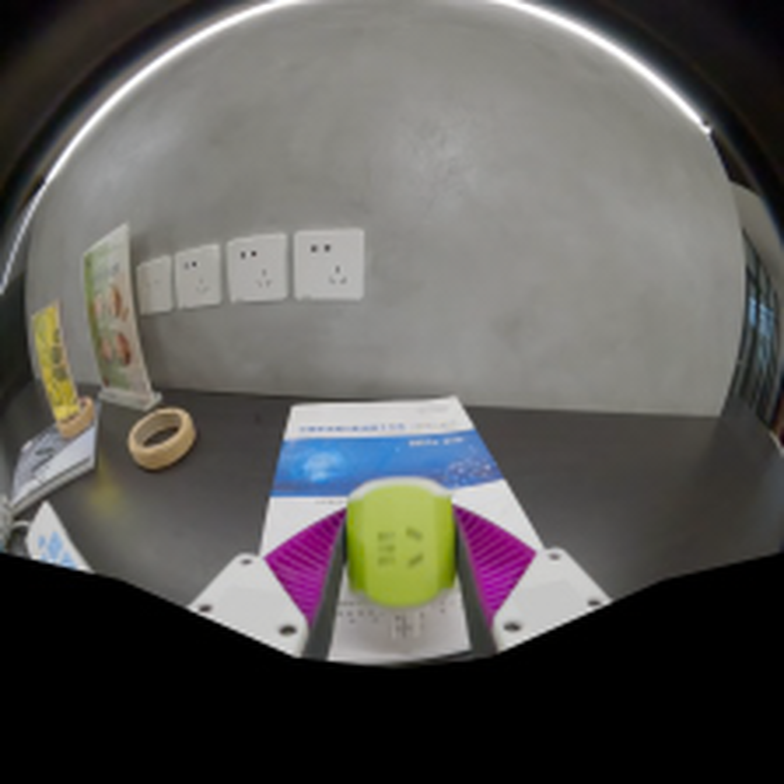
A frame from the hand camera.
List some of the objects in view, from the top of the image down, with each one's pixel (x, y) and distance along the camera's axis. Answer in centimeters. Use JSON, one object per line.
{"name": "white wall socket", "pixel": [327, 264], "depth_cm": 34.6}
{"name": "white wall socket", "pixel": [257, 267], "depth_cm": 34.8}
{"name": "white wall socket", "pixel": [197, 271], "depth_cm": 34.7}
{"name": "white wall socket", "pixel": [155, 285], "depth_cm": 35.4}
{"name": "tan tape roll", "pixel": [180, 442], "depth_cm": 29.2}
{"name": "blue and white book", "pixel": [330, 449], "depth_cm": 30.5}

